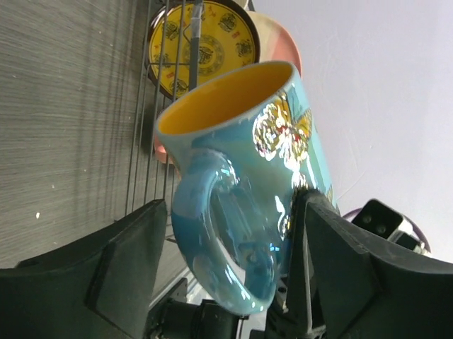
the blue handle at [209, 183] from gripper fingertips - 0.028 m
